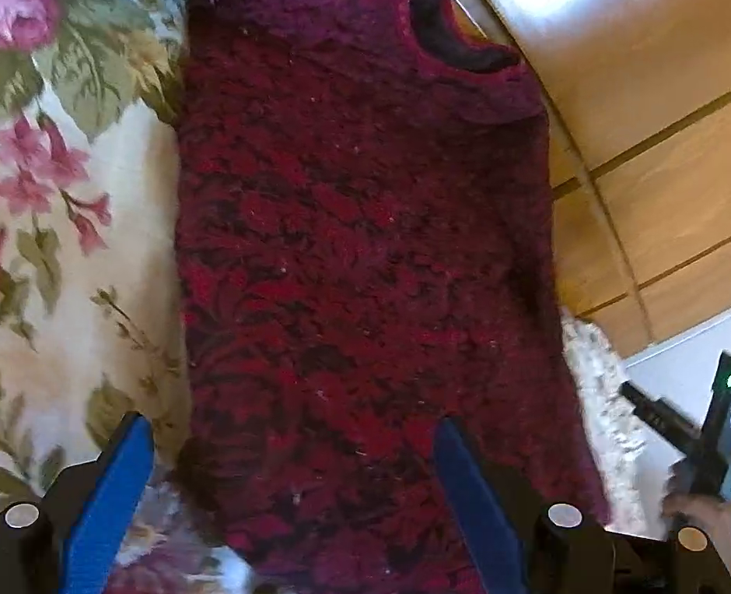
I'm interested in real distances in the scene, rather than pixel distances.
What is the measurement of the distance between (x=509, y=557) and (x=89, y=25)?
0.727 feet

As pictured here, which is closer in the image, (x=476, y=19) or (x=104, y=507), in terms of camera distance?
(x=104, y=507)

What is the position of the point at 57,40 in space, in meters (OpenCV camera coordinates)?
(-0.114, -0.101, 0.136)

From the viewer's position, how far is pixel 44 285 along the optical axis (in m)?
0.111

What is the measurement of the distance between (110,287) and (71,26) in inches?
4.50

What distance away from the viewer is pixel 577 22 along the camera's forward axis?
36.7 centimetres

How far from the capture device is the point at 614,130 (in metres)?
0.480

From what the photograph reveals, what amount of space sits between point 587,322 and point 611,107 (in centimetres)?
50.5

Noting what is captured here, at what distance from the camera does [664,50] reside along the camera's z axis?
1.259 ft

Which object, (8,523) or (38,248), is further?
(38,248)

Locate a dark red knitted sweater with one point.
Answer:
(358,247)

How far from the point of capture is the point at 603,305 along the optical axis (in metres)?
0.816

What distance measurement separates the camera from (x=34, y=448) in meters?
0.092

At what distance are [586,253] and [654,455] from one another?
2.454 feet

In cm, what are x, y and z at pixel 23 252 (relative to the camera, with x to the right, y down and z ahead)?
(-9.5, -1.3, 10.9)

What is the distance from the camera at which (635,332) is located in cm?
92.2

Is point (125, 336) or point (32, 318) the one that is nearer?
point (32, 318)

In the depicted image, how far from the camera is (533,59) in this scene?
15.96 inches
